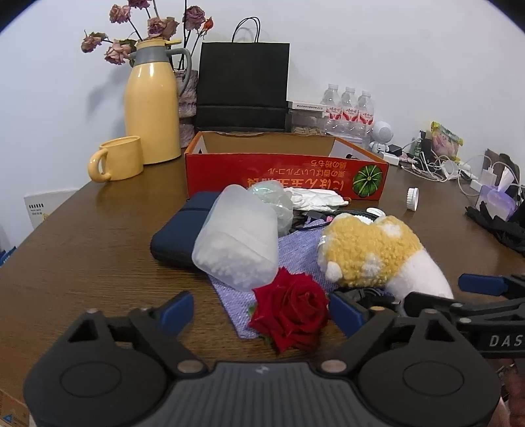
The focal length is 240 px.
Q1. Would a 10 centimetres slot accommodate the frosted plastic container seen at column 236, row 243 widthwise?
A1. Yep.

Q2. Can you estimate how far the frosted plastic container seen at column 236, row 243 is from the red cardboard box seen at column 219, row 160? (Unit: cm) A rough figure will do. Don't use digits.
A2. Nineteen centimetres.

Q3. How far do you reckon the navy pouch seen at column 172, row 243 is from the purple cloth seen at column 298, row 248? (Unit: cm) A rough figure will do. Don't use digits.
A3. Twelve centimetres.

